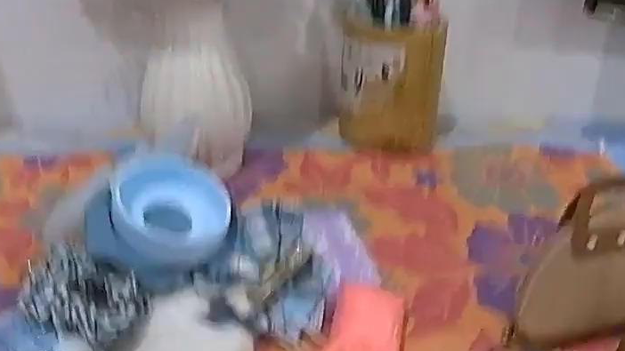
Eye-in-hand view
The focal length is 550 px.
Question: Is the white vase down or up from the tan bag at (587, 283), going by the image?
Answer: Up.

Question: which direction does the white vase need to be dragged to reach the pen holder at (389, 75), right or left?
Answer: Right.

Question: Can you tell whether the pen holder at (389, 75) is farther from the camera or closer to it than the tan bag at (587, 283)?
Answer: Farther.

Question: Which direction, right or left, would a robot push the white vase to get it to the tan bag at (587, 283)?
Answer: Right.

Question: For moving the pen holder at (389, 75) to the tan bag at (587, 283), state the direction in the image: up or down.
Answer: Down.

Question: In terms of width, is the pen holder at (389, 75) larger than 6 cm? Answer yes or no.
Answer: Yes.

